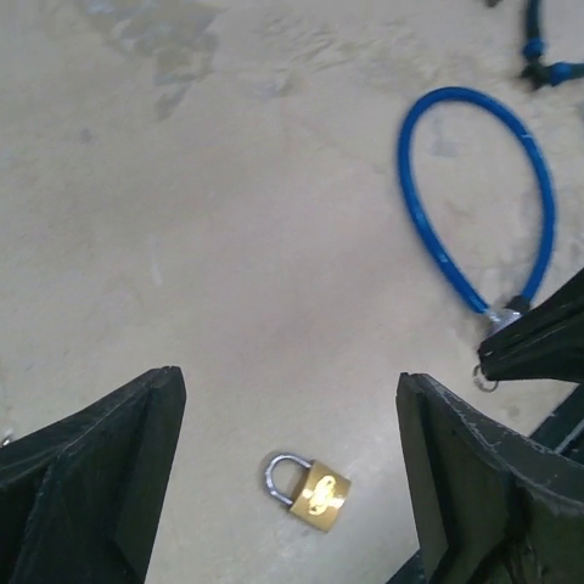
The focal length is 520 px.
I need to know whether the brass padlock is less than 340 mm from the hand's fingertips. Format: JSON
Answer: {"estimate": true}
